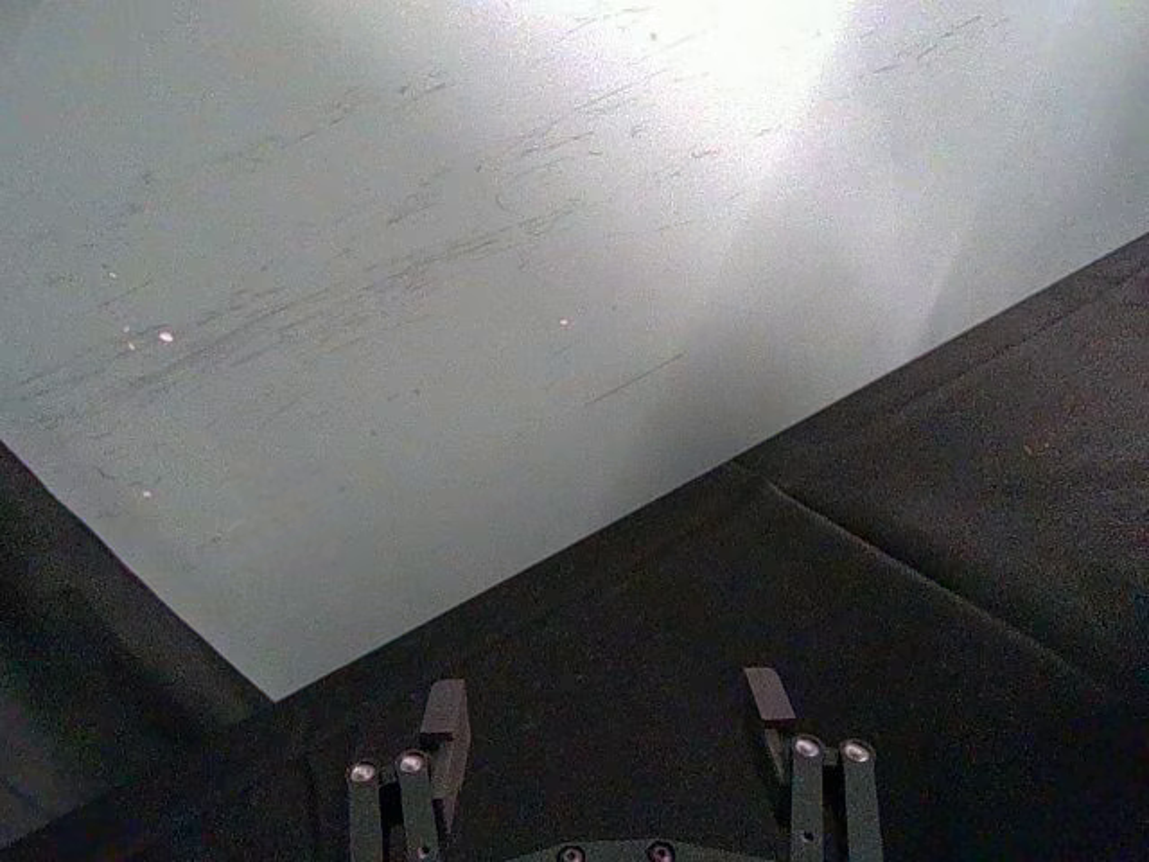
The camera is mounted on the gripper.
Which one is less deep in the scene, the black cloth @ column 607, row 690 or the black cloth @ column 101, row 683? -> the black cloth @ column 607, row 690
